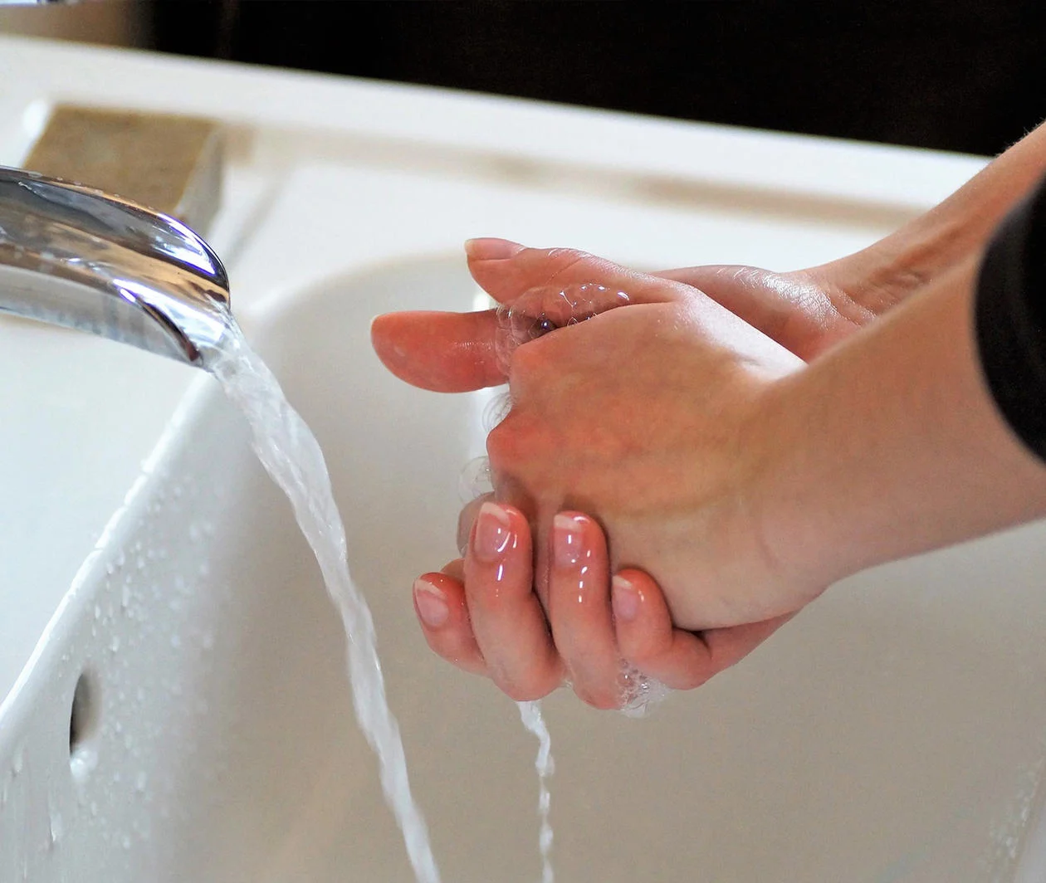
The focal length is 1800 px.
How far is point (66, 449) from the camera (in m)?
0.557
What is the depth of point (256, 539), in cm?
63.7
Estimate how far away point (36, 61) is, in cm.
71.2
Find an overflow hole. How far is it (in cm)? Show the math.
Location: (81, 713)
Endpoints: (73, 753), (88, 674)
Size in the image = sqrt((88 - 73)**2 + (753 - 674)**2) = 80 px
Physical size ~ 2.4 cm
Distance from the camera = focal length * physical size / size in the image = 1800 * 2.4 / 80 = 54.0 cm
